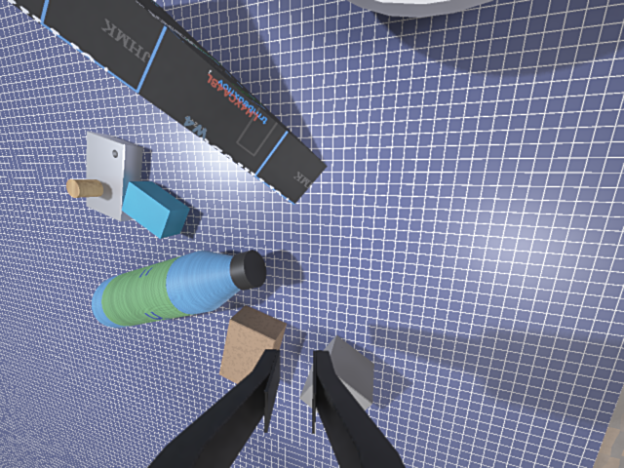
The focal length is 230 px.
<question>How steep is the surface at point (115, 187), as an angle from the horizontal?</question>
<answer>0 deg</answer>
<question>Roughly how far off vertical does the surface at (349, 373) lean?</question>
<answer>0 deg</answer>
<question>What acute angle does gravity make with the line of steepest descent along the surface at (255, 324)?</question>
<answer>0 deg</answer>
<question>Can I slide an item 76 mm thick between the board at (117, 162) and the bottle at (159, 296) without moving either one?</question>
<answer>no</answer>
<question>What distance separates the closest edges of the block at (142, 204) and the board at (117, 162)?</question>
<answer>7 mm</answer>
